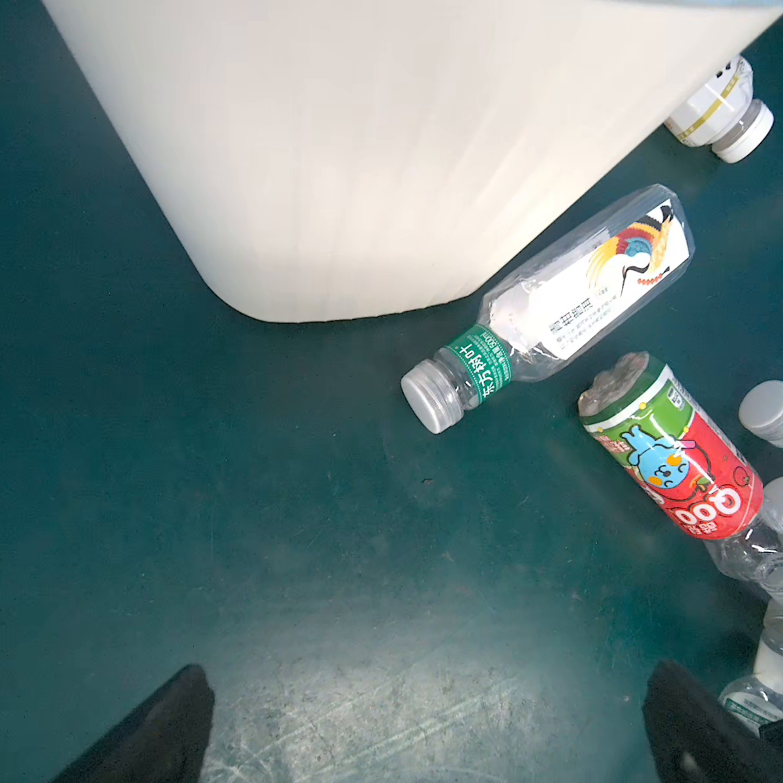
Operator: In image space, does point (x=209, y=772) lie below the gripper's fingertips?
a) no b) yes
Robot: b) yes
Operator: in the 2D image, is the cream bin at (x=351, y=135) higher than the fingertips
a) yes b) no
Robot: a) yes
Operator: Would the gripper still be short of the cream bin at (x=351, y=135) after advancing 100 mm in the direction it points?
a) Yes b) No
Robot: b) No
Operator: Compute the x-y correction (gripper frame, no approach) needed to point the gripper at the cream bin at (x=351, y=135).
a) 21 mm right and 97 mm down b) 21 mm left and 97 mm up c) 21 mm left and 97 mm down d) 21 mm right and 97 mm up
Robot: b) 21 mm left and 97 mm up
